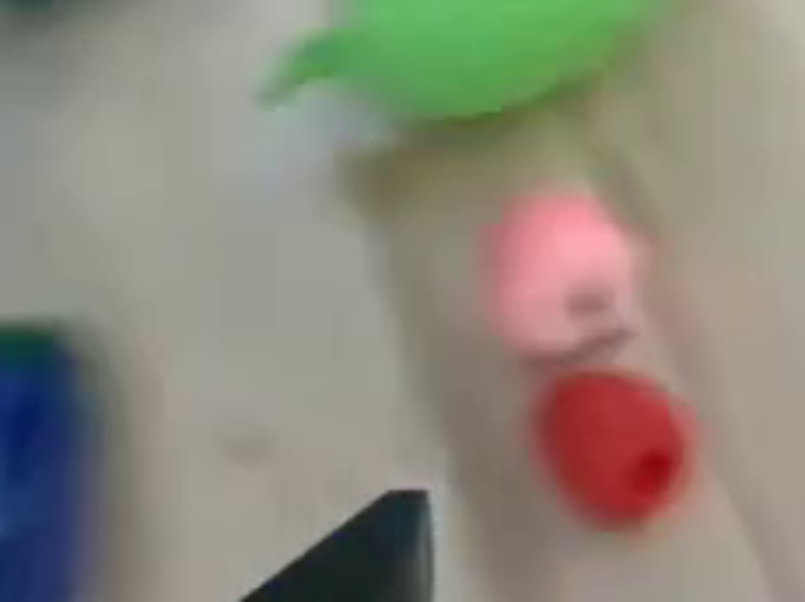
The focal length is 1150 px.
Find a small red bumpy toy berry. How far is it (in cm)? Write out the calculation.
Position in the image: (607, 418)
Endpoints: (553, 384), (670, 500)
Span in the image = √((670 - 553)² + (500 - 384)²) = 165 px
Actual span ≈ 2.6 cm
Distance = focal length × actual span / span in the image = 1150 × 2.6 / 165 = 18.1 cm
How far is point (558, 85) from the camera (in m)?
0.20
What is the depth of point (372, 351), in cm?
20.7
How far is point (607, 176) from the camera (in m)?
0.21
